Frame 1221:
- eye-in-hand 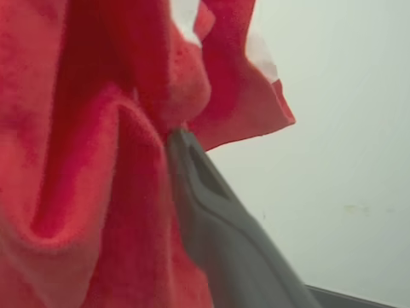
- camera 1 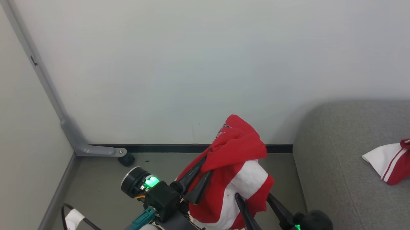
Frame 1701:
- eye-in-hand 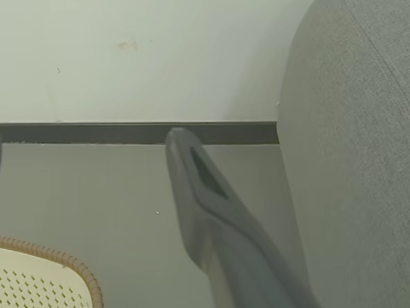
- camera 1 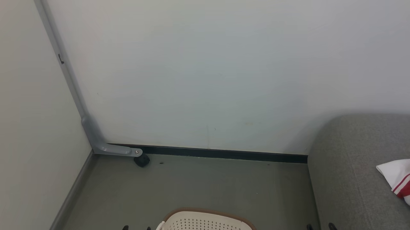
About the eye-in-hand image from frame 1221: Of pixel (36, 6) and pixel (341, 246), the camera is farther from pixel (341, 246).
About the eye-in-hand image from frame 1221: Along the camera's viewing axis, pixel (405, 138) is 594 millimetres out.
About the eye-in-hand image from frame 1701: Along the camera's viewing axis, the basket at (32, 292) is 484 millimetres out.
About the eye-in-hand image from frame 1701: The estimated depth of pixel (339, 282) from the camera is 361 millimetres.
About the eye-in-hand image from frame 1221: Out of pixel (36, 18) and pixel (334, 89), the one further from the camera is pixel (334, 89).
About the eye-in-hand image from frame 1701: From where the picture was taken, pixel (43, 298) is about 487 millimetres away.
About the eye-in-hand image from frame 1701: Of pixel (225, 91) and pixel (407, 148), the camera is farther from pixel (225, 91).
